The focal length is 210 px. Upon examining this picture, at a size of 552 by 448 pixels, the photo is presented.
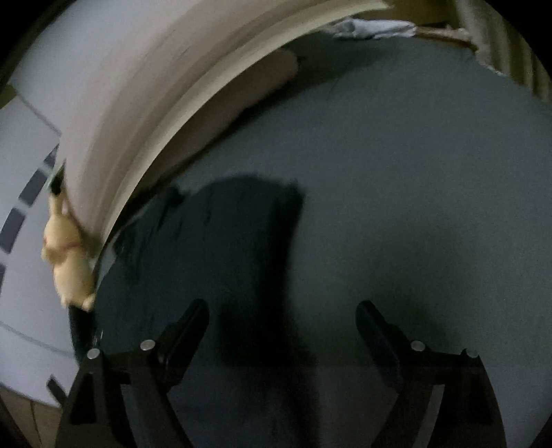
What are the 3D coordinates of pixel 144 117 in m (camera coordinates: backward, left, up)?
(-0.272, 0.240, 0.215)

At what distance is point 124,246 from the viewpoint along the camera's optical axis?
0.955 ft

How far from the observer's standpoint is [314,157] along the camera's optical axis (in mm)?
220

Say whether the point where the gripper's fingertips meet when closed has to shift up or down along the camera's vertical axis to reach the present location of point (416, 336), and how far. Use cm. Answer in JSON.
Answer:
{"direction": "down", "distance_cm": 2.4}

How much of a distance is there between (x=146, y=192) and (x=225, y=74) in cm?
34.9

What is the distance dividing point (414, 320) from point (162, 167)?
1.614 ft

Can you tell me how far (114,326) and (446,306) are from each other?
41.5 centimetres

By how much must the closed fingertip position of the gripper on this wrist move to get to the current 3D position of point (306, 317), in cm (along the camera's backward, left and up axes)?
(-2.0, -1.7, -2.0)

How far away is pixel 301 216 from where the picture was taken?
19.2cm

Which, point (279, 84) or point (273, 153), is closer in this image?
point (273, 153)

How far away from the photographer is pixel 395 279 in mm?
129

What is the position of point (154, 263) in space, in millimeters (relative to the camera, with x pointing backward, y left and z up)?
(-252, 172, -32)

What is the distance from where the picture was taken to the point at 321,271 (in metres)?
0.160

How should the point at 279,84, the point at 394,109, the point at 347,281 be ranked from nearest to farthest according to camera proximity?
the point at 347,281, the point at 394,109, the point at 279,84

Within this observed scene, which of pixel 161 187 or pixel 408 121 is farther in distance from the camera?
pixel 161 187

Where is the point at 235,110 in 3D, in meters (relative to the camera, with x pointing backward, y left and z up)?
(-0.356, 0.091, 0.252)

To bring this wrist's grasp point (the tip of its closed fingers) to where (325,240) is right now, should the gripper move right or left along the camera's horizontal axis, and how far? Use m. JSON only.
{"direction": "right", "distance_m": 0.034}

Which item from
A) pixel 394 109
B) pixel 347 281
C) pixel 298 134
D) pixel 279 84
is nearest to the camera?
pixel 347 281

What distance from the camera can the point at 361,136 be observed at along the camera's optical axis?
201 millimetres

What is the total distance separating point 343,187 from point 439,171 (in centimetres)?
9.1

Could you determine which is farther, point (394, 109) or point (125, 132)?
point (125, 132)

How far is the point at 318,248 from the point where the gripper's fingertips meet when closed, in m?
0.057

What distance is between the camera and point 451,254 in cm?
11.3

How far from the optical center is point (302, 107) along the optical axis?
11.50 inches

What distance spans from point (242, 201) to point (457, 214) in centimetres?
19.3

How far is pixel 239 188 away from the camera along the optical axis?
221 millimetres

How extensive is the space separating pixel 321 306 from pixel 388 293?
0.049 metres
